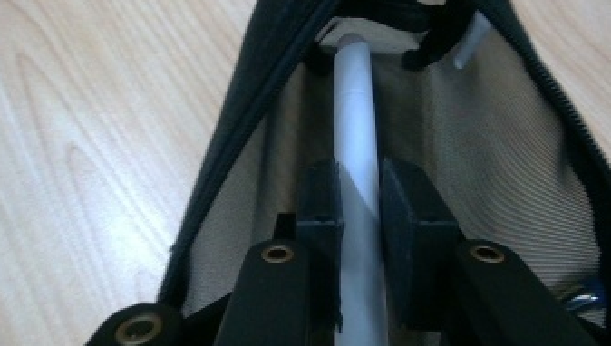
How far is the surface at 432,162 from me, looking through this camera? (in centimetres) 15.8 cm, roughly.
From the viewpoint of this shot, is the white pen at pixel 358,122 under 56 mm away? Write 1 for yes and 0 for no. 0
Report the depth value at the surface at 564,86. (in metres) It's roughly 0.166 m from the lens.
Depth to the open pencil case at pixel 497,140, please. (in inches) About 6.3 in from the camera.
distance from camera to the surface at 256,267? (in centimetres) The camera is 7.0 cm from the surface at 256,267.
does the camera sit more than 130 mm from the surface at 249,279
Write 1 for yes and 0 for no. 0
